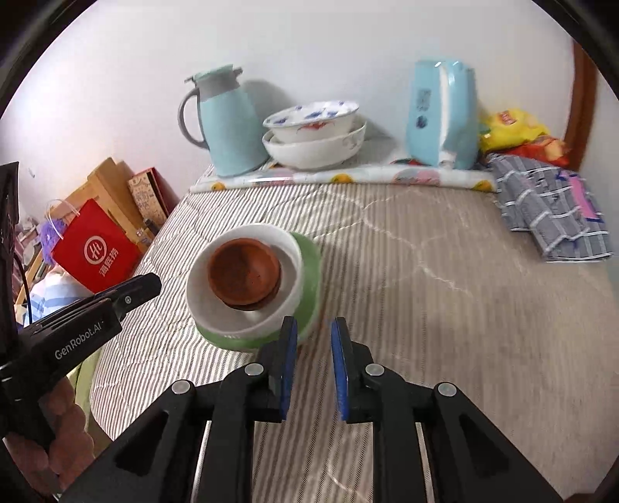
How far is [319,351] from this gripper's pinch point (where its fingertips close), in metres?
0.112

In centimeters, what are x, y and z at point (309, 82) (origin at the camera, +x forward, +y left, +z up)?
(40.1, 1.2, 39.0)

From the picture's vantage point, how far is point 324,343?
0.767 feet

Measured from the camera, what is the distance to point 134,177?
2.057 feet

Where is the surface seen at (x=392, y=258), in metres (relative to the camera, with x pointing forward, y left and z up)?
(0.282, -0.095, 0.007)

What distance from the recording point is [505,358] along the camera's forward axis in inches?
6.97

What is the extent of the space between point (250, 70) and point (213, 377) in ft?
1.900

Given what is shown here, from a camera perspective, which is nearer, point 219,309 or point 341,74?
point 219,309

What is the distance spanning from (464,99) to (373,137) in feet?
0.920

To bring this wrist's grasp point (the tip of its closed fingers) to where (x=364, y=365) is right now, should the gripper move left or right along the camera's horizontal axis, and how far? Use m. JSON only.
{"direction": "right", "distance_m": 0.018}

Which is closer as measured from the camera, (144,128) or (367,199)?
(367,199)

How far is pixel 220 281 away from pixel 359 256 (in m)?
0.167

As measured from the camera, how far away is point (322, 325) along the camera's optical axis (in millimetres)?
247

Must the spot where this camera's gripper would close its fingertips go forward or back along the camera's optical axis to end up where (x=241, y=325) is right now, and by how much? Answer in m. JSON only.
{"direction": "forward", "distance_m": 0.081}

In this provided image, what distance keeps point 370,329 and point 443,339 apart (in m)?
0.079

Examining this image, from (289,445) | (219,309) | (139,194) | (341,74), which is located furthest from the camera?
(139,194)

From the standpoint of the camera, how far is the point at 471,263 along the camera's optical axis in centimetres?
25.4

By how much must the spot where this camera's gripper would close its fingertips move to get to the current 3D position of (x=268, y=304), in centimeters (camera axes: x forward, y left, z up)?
(9.3, 4.5, -0.2)

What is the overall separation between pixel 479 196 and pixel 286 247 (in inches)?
13.08

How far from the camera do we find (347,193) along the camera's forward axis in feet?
1.208

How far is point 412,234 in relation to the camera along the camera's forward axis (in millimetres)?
298

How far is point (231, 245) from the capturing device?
0.766 feet

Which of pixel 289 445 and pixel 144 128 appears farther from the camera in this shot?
pixel 144 128

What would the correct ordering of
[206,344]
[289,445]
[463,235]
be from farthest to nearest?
[463,235], [206,344], [289,445]

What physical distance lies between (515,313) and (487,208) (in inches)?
7.17

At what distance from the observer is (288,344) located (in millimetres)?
96

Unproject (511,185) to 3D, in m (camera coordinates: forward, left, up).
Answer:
(0.252, -0.295, 0.118)
